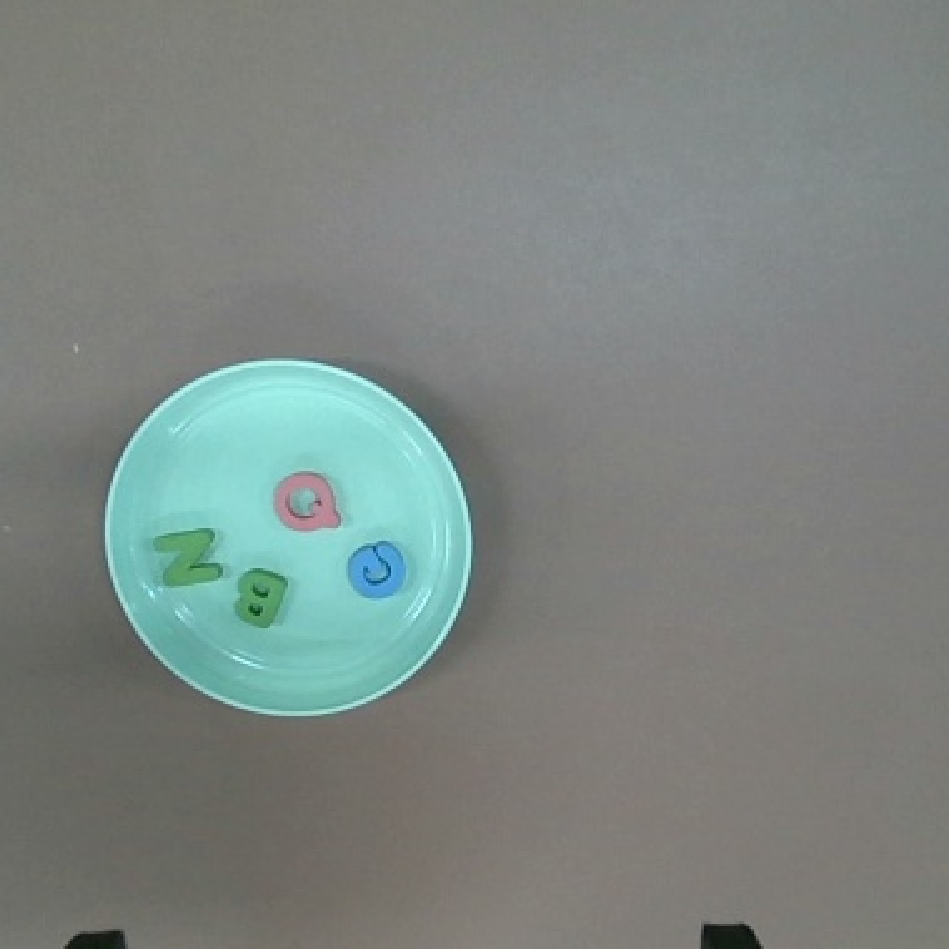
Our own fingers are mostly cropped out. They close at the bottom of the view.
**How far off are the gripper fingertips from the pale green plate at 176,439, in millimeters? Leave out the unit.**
419

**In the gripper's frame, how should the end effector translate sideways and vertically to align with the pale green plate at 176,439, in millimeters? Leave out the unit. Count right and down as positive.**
[-150, -100]

